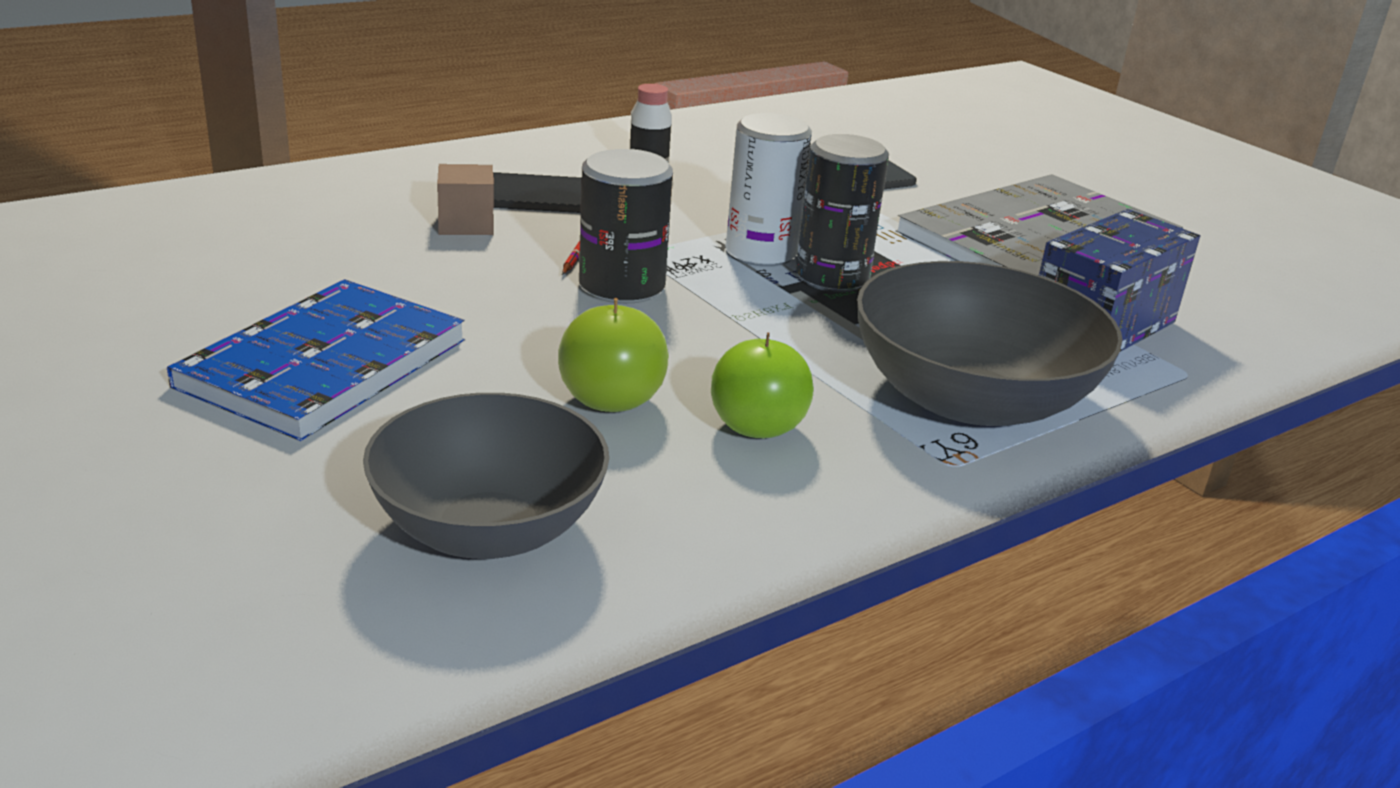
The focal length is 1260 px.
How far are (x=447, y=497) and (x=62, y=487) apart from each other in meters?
0.234

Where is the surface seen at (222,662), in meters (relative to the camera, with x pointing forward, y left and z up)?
(0.655, 0.247, -0.139)

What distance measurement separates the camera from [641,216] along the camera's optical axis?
1.006 metres

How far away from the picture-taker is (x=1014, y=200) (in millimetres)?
1270

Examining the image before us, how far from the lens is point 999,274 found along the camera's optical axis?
1000mm

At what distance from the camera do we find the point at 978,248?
45.53 inches

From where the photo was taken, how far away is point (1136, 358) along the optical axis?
1027 millimetres

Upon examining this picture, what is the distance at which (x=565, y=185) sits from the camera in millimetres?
1243

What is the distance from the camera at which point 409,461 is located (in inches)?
30.71

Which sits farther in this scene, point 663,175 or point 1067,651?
point 1067,651

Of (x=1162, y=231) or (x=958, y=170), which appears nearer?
(x=1162, y=231)

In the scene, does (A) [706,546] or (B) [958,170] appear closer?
(A) [706,546]

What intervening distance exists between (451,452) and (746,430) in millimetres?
198

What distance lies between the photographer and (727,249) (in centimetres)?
114.1

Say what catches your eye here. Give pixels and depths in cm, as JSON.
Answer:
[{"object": "book", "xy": [316, 358], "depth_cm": 89.7}, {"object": "can", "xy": [624, 225], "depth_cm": 100.7}]

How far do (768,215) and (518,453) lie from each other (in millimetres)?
391

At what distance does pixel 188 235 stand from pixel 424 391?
0.345 m

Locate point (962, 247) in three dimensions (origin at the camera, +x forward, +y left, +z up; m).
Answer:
(1.163, -0.241, 0.135)
